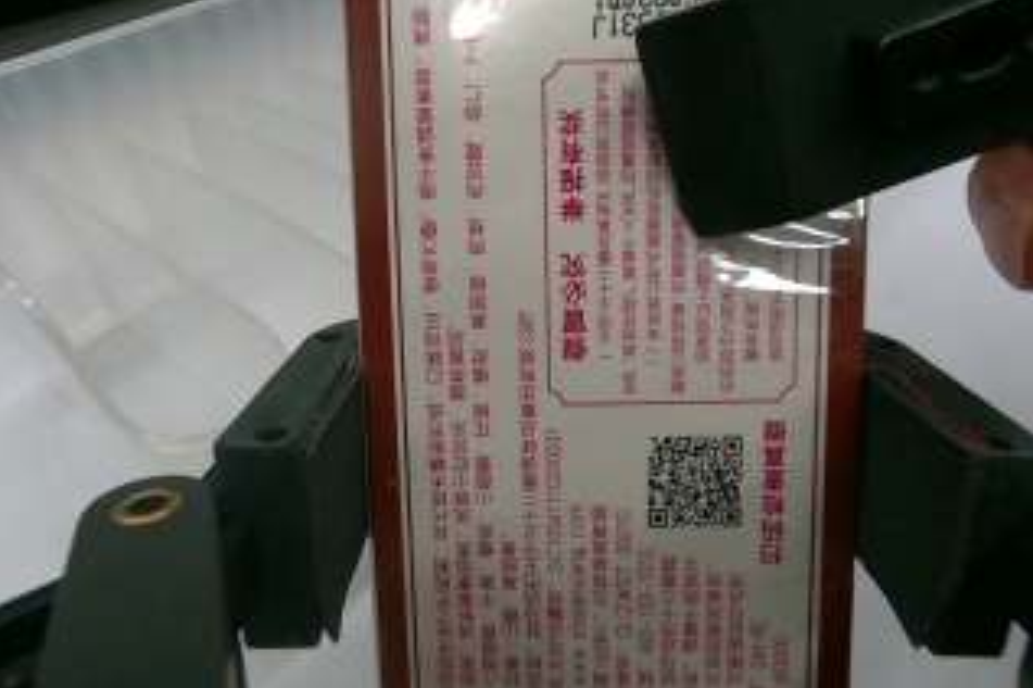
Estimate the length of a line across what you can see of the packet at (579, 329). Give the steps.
Real size ~ 5.3 cm
Edges: (363, 329), (861, 329)
Size in the image = 861 - 363 = 498 px
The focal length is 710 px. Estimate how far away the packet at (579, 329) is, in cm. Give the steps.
Distance from the camera = focal length * real size / size in the image = 710 * 5.3 / 498 = 7.6 cm
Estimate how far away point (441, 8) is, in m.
0.073
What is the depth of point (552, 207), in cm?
7.4
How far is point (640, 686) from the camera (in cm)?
7.7
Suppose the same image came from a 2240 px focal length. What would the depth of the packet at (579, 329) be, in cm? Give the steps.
Distance from the camera = focal length * real size / size in the image = 2240 * 5.3 / 498 = 23.8 cm
